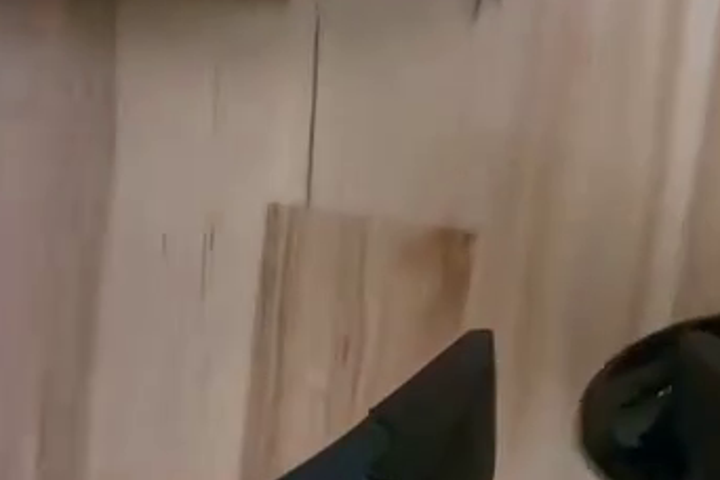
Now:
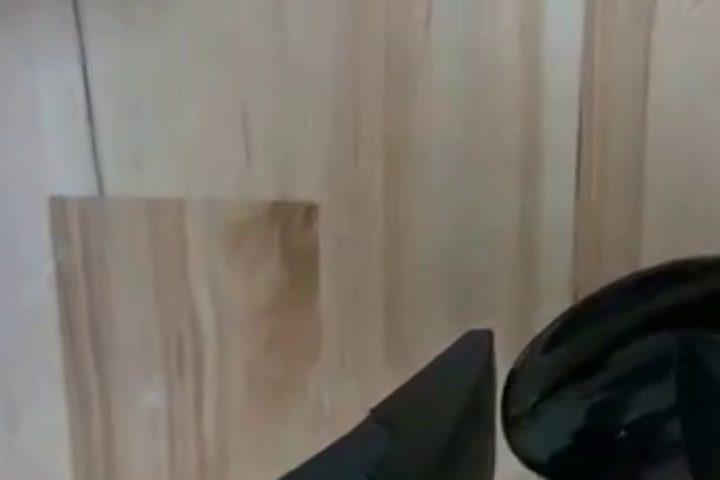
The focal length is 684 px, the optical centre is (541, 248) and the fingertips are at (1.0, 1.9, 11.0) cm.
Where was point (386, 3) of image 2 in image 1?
[552, 84]
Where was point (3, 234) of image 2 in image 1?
[227, 230]
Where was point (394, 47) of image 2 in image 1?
[554, 120]
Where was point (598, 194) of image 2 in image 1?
[700, 258]
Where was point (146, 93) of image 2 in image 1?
[357, 131]
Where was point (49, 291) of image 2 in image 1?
[254, 281]
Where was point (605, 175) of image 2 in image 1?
[707, 242]
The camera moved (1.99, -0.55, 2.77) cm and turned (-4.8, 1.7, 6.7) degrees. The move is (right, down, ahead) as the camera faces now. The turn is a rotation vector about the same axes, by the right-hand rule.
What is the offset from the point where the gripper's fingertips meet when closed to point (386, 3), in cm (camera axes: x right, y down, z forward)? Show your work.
Match in image 1: (552, 84)
Lens distortion: small
Without the rotation = (552, 84) rotated by (4.8, -1.7, -6.7) degrees = (509, 23)
Parallax in x = 509 − 386 = 123 px
Pixels from centre = 509 − 541 = -32 px
Depth = (focal length × move right − pixels from centre × move ahead) ÷ parallax = (684 × 1.99 − (-32) × 2.77) ÷ 123 = (1361.16 − (-88.64)) ÷ 123 = 1449.8 ÷ 123 = 11.8 cm
Right of the camera = (x − centre x) × depth ÷ focal length = (386 − 541) × 11.8 ÷ 684 = -2.7 cm
Down from the camera = (y − centre y) × depth ÷ focal length = (3 − 248) × 11.8 ÷ 684 = -4.2 cm
Offset = (right, down, depth) − fingertips = (-2.7, -4.2, 11.8) − (1.0, 1.9, 11.0) = (-3.7, -6.1, 0.8) cm
Between the fingers? no
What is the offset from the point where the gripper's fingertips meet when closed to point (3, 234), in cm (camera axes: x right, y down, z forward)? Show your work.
Match in image 1: (227, 230)
Lens distortion: small
Without the rotation = (227, 230) rotated by (4.8, -1.7, -6.7) degrees = (198, 211)
Parallax in x = 198 − 3 = 195 px
Pixels from centre = 198 − 541 = -343 px
Depth = (focal length × move right − pixels from centre × move ahead) ÷ parallax = (684 × 1.99 − (-343) × 2.77) ÷ 195 = (1361.16 − (-950.11)) ÷ 195 = 2311.27 ÷ 195 = 11.9 cm
Right of the camera = (x − centre x) × depth ÷ focal length = (3 − 541) × 11.9 ÷ 684 = -9.4 cm
Down from the camera = (y − centre y) × depth ÷ focal length = (234 − 248) × 11.9 ÷ 684 = -0.2 cm
Offset = (right, down, depth) − fingertips = (-9.4, -0.2, 11.9) − (1.0, 1.9, 11.0) = (-10.4, -2.1, 0.9) cm
Between the fingers? no
